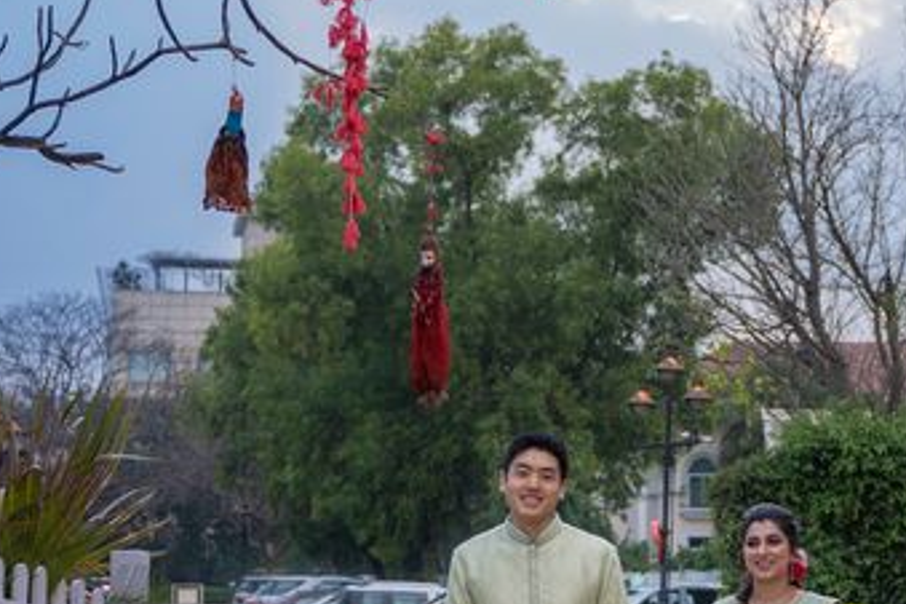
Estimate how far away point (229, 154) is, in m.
6.47
